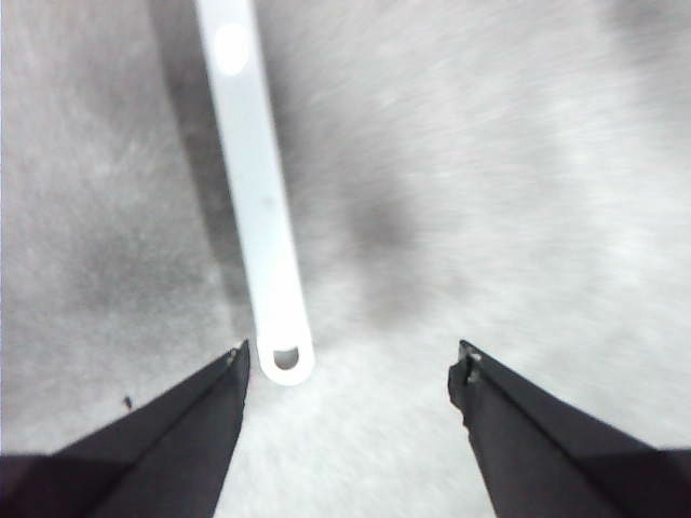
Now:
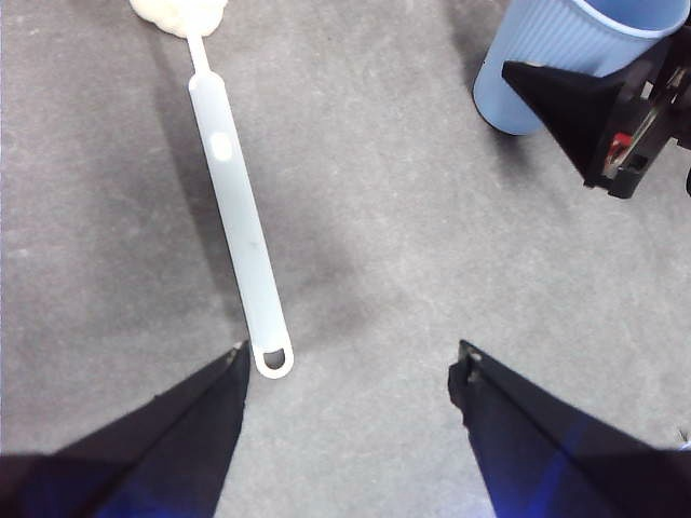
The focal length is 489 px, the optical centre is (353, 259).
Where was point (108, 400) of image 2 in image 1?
[63, 401]
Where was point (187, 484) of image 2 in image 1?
on the gripper
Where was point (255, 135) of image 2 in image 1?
[280, 37]
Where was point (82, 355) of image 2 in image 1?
[28, 338]
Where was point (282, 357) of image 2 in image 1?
[296, 357]
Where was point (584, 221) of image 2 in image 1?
out of view
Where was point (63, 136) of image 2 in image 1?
[5, 20]
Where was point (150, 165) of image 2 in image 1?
[128, 71]
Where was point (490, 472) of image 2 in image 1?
on the gripper
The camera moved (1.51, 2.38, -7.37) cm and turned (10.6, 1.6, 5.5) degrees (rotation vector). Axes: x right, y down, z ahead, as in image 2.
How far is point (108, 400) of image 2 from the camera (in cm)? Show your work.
Same point in image 1: (63, 401)
Lens distortion: small
Without the rotation = (63, 401) rotated by (-10.6, -1.6, -5.5) degrees = (40, 541)
Shift in y = 541 - 400 = 141 px
Pixels from centre = 541 - 259 = 282 px
Depth = (focal length * move down - pixels from centre * move ahead) / shift = (489 * 2.38 - 282 * (-7.37)) / 141 = (1163.82 - (-2078.34)) / 141 = 3242.16 / 141 = 23.0 cm
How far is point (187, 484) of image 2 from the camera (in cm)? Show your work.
Same point in image 1: it moves with the camera, so can't triangulate
Depth ≈ 9.4 cm
